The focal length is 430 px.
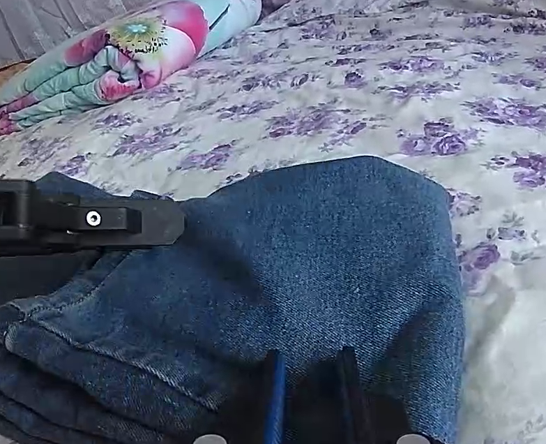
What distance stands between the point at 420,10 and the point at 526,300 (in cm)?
63.4

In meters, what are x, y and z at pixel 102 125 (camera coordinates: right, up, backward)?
(-0.194, 0.111, -0.452)

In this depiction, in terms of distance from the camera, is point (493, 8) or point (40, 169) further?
point (493, 8)

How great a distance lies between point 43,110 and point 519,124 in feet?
2.224

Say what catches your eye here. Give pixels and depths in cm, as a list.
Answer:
- purple-flowered bedspread [519,116]: 26.4 cm
- folded blue denim jeans [321,254]: 14.5 cm

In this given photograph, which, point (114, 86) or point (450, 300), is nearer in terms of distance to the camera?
point (450, 300)

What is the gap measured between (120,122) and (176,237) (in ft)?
1.087

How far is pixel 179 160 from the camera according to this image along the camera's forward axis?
329 mm

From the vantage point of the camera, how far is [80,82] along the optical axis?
1.927ft

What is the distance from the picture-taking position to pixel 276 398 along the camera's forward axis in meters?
0.091

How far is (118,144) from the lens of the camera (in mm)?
406

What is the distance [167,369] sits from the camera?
124mm

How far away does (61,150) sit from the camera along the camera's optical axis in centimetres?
41.2

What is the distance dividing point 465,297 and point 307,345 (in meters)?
0.059

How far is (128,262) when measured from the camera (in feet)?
0.570

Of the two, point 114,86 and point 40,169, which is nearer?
point 40,169

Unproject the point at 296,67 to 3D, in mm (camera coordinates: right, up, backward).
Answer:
(25, 189, -503)

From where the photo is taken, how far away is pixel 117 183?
0.328m
